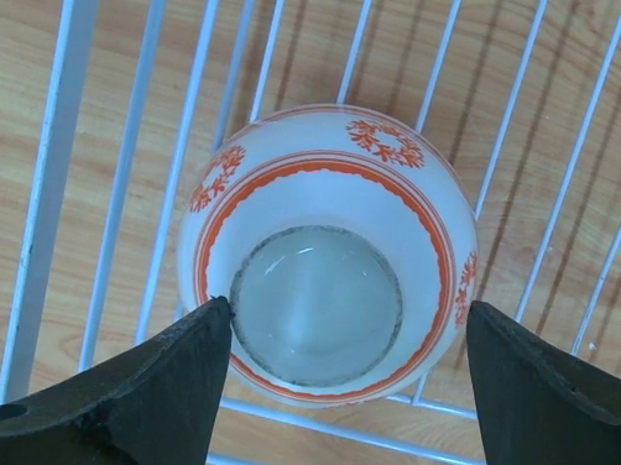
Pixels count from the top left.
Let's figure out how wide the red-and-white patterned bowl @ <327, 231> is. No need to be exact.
8 cm or so.
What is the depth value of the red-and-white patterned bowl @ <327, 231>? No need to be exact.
Estimated at 14 cm.
